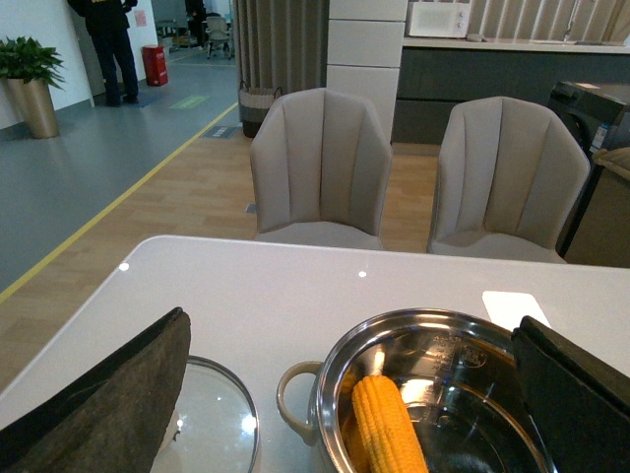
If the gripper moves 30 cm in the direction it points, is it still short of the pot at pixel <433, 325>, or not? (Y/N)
N
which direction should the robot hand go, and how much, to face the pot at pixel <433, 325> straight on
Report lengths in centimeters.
11.7 cm to the right / 21.2 cm down
